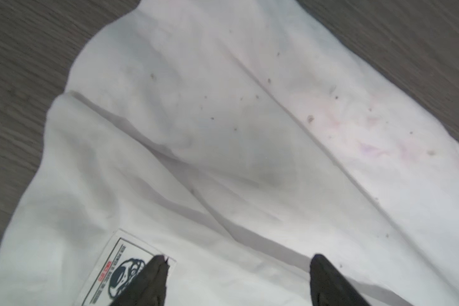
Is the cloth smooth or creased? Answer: The cloth is creased, with several folds running across it.
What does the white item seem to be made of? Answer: Thin woven fabric
How close are the fingertips to the spot located at (109, 271), distance-wise? Roughly is fine. Answer: 84 mm.
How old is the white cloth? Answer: The photo can't show how old the cloth is.
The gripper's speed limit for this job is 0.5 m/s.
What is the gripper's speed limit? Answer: The gripper's speed limit is 0.5 m/s.
